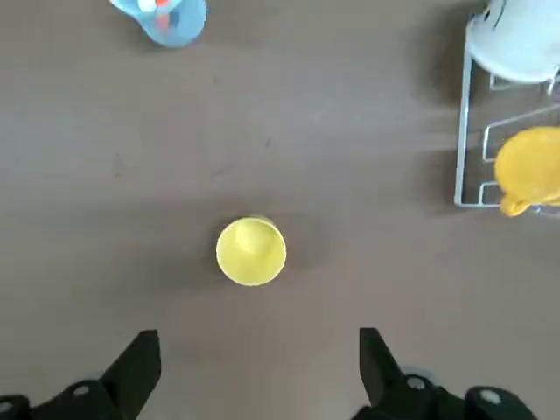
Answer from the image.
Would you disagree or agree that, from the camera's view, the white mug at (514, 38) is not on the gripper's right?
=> disagree
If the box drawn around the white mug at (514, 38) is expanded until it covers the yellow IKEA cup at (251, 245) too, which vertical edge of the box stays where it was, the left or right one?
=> right
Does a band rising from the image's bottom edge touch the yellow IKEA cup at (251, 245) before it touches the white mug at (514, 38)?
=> yes
